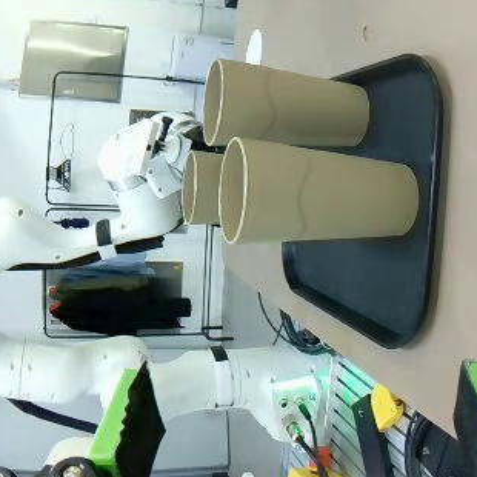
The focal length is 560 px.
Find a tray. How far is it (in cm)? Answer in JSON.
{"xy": [373, 283], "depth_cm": 54.5}
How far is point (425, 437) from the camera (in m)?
0.667
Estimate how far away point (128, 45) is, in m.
4.070
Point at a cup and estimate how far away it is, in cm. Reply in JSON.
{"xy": [253, 100], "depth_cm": 50.3}
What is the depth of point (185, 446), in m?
4.803
